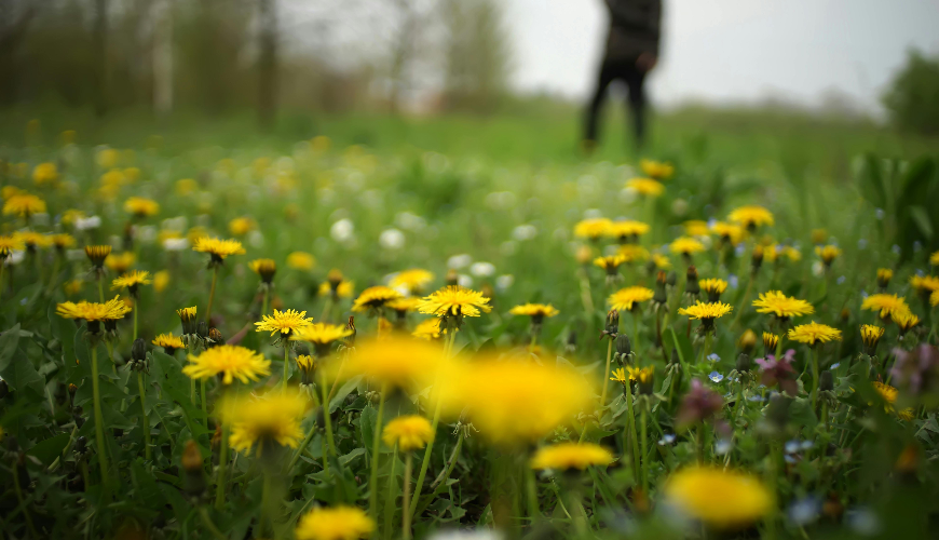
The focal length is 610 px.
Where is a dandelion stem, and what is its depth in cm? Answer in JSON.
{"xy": [98, 418], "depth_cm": 34.9}
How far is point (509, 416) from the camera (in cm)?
24.9
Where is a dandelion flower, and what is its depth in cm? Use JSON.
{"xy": [719, 496], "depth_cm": 23.0}
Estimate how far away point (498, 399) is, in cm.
25.4
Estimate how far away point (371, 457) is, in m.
0.39
